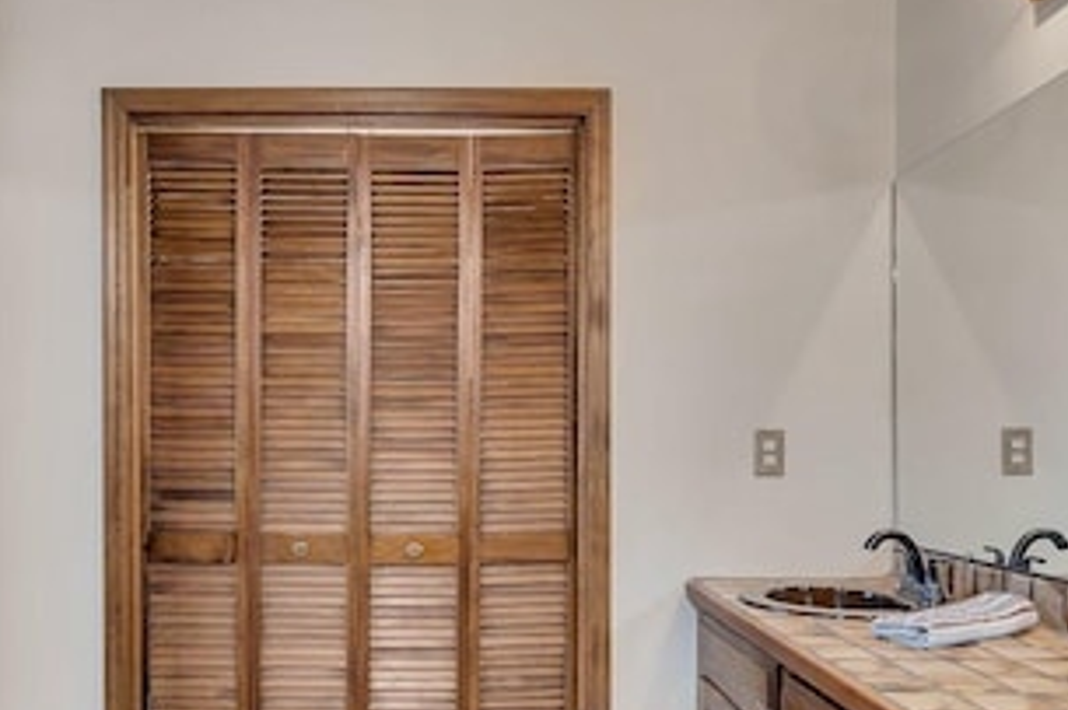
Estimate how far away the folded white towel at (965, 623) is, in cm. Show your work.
Opposite edges: (874, 637), (1033, 604)
Physical size ~ 31.2 cm
Size in the image = sqrt((1033 - 874)**2 + (637 - 604)**2) = 162 px
Focal length ~ 1010 px
Distance from the camera = focal length * physical size / size in the image = 1010 * 31.2 / 162 = 194.5 cm
